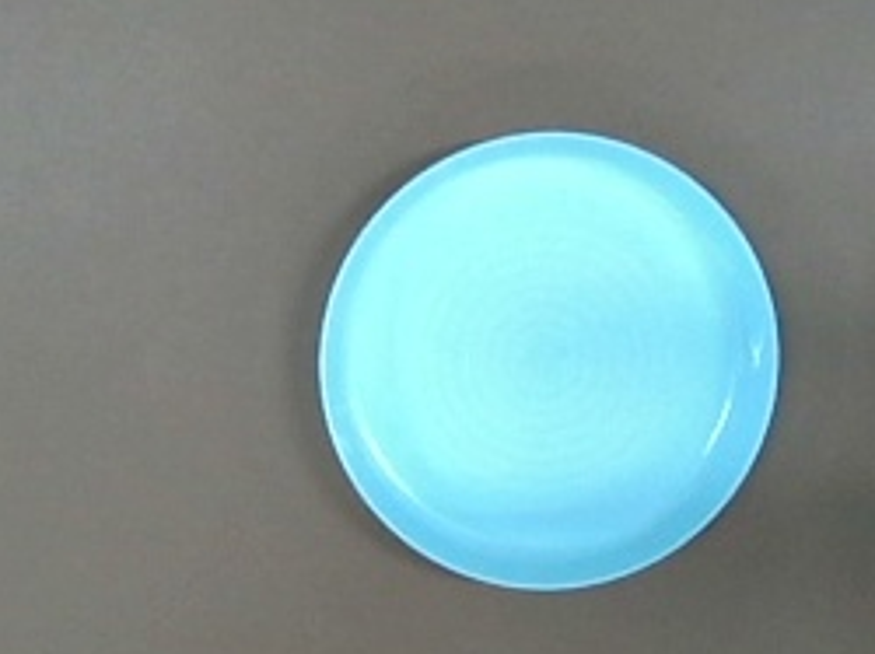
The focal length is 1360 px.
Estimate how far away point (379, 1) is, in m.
0.550
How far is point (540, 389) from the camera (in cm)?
56.4
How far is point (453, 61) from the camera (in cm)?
55.4
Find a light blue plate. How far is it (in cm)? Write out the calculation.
Pixel: (547, 368)
Edges: (320, 361), (775, 361)
Size in pixels = 775 - 320 = 455 px
Real size ~ 18.6 cm
Depth = focal length * real size / size in pixels = 1360 * 18.6 / 455 = 55.6 cm
